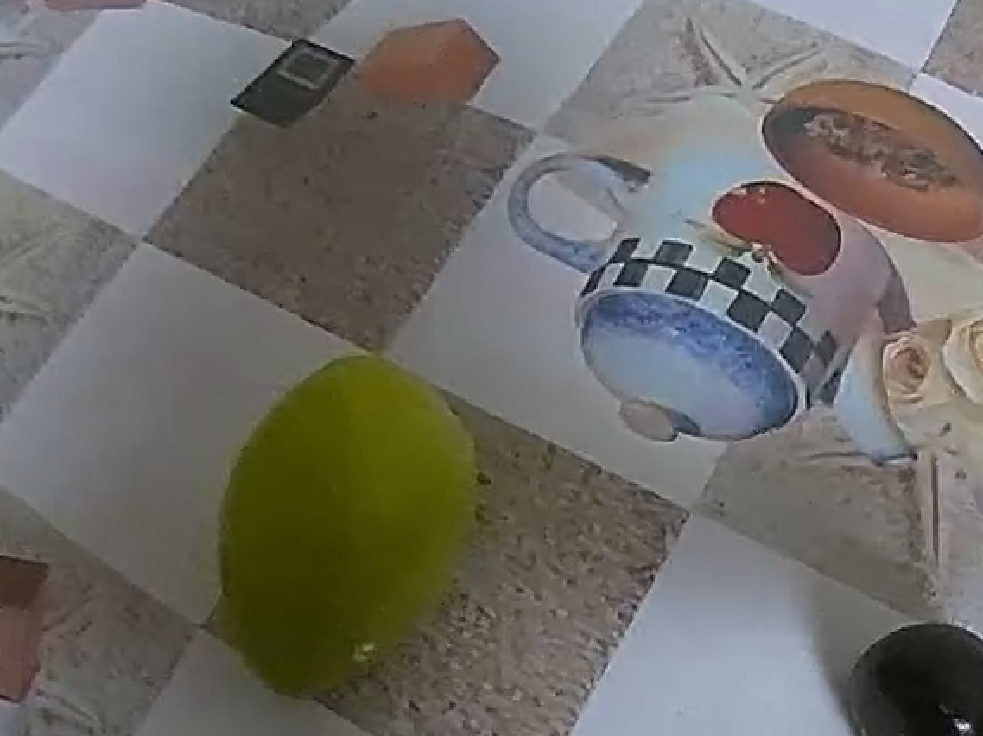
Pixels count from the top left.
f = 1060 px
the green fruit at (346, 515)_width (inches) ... 2.0
